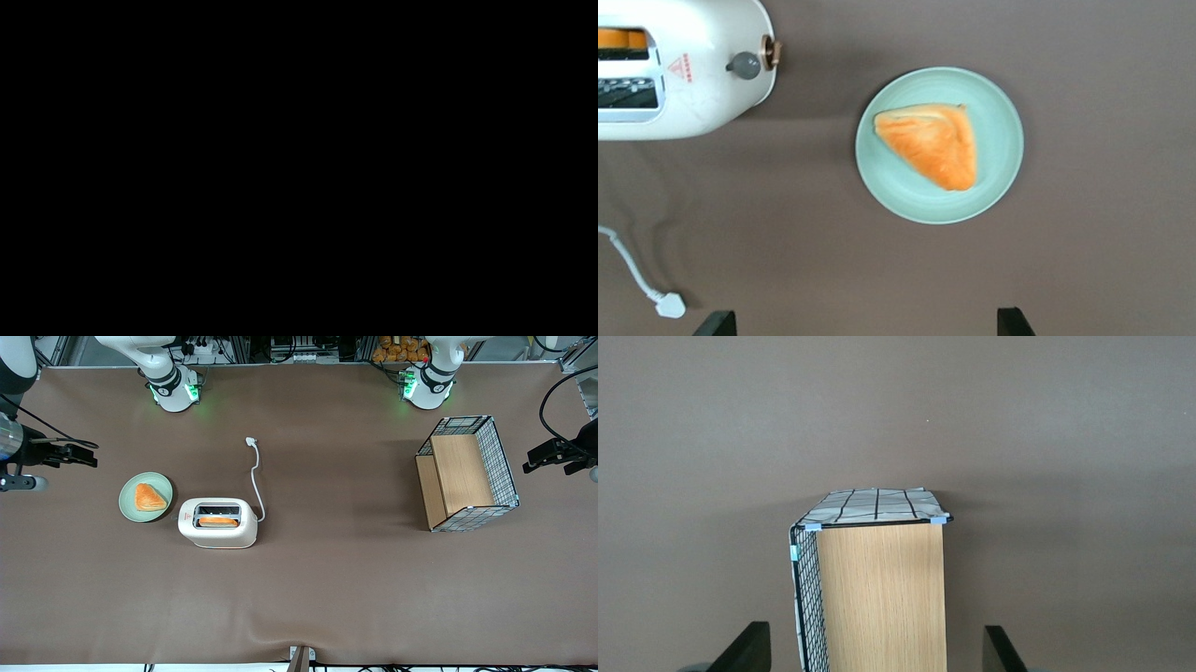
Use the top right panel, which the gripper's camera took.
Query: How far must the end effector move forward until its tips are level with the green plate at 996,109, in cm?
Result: The green plate at 996,109: 38.4 cm.
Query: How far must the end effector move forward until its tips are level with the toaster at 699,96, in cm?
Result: The toaster at 699,96: 22.7 cm.
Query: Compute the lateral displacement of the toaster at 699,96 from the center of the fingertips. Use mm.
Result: Estimate: 160 mm left.
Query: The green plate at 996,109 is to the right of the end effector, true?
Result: yes
